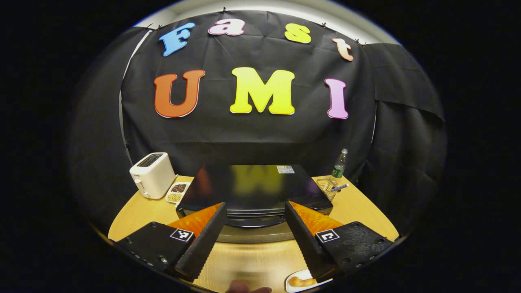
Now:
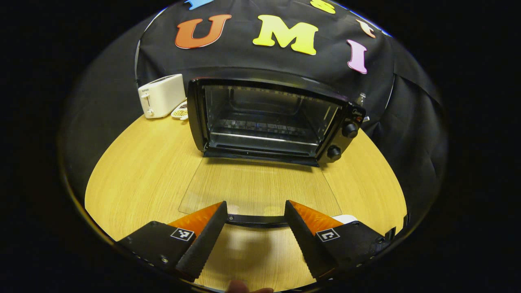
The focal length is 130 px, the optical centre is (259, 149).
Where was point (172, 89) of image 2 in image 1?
[161, 172]
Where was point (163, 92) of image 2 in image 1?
[153, 178]
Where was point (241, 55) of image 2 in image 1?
[221, 127]
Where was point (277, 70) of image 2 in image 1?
[258, 140]
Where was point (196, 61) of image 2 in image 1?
[179, 134]
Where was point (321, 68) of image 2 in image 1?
[302, 128]
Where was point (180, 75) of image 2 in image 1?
[165, 155]
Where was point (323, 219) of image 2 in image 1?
on the gripper
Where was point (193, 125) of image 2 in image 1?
hidden
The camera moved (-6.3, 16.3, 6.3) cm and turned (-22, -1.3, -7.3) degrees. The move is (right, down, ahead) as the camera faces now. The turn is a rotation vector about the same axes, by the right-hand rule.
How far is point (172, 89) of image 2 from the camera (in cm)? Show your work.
Same point in image 1: (161, 172)
Lens distortion: too large to triangulate
Depth by eye ≈ 38.5 cm
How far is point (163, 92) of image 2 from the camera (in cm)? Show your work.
Same point in image 1: (153, 178)
Lens distortion: too large to triangulate
Depth by eye ≈ 33.0 cm
